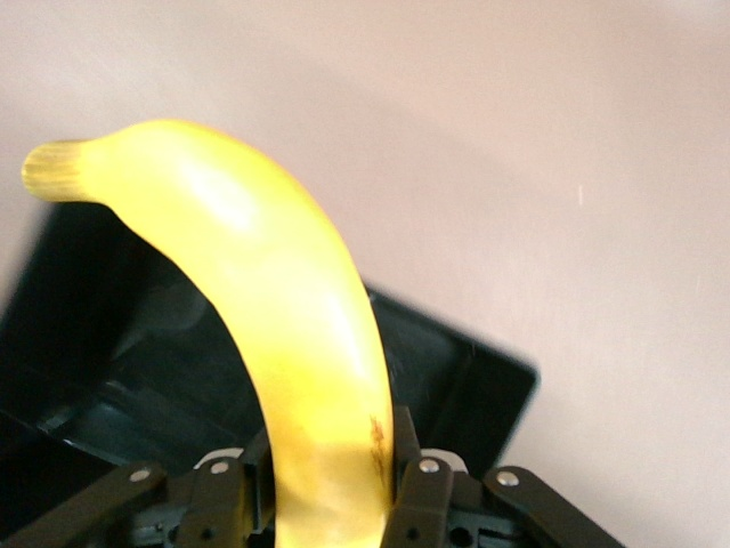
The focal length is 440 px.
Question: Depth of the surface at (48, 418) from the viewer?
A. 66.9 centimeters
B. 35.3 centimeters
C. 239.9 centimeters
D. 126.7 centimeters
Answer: B

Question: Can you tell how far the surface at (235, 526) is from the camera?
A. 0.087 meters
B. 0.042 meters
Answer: A

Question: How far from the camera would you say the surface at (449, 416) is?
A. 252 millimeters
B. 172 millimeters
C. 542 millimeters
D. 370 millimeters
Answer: D

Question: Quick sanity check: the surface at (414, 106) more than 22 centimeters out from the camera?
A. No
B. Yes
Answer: B

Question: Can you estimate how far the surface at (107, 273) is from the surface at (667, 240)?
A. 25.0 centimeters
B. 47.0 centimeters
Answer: B

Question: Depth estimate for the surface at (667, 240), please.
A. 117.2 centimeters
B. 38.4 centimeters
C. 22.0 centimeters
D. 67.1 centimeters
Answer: B

